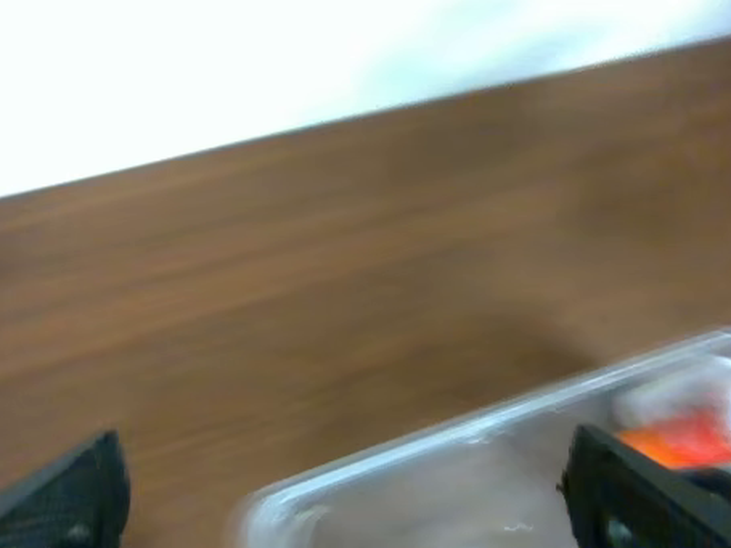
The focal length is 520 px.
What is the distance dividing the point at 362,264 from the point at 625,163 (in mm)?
276

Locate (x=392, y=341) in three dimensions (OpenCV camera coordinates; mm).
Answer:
(20, 50, 391)

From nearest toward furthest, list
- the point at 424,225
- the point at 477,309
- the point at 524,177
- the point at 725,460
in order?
the point at 725,460
the point at 477,309
the point at 424,225
the point at 524,177

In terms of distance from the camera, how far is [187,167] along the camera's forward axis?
1.428 ft

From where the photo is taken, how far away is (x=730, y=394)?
0.294 meters

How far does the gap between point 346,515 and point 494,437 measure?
0.377 ft

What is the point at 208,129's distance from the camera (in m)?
0.426

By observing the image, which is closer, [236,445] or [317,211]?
[236,445]

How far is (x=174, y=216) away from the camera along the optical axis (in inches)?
16.32

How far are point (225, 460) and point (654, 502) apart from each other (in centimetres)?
31.5

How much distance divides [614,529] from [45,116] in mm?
404

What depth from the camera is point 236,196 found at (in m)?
0.429

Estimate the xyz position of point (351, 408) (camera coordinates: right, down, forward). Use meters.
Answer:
(-0.010, 0.094, 0.366)

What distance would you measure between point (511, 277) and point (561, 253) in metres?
0.053

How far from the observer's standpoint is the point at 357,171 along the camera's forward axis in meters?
0.453

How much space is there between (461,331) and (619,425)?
0.429ft

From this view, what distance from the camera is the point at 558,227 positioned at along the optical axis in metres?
0.452

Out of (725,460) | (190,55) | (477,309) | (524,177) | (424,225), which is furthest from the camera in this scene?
(524,177)

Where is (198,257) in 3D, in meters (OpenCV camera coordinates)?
(-0.130, -0.013, 0.401)

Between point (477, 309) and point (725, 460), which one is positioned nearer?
point (725, 460)

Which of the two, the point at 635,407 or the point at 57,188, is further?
the point at 57,188

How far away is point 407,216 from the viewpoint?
43.9 centimetres

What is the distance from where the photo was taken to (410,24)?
41.2 centimetres
